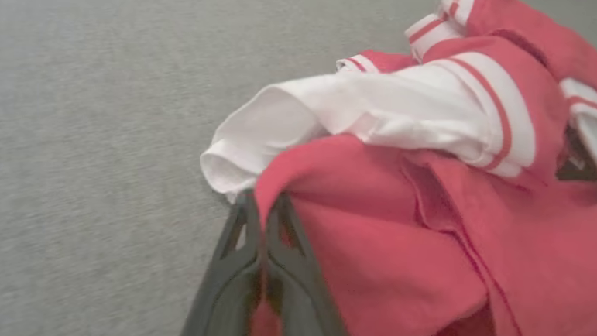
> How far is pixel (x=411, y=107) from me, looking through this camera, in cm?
Somewhere near 13.1 cm.
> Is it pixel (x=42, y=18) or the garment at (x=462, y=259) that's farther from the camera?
Pixel (x=42, y=18), by depth.
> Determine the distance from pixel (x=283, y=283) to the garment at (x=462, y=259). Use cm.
Around 6.8 cm.
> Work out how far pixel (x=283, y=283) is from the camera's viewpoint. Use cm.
Close to 7.6 cm.
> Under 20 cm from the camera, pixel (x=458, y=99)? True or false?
true
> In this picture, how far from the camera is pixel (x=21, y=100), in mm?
It's roughly 175 mm from the lens.
